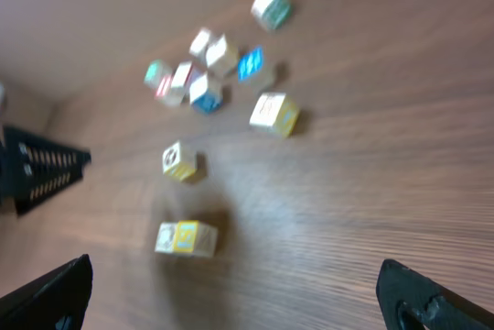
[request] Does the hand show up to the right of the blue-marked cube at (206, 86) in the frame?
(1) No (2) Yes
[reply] 2
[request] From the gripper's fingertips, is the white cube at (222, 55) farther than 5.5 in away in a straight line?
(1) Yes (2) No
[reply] 1
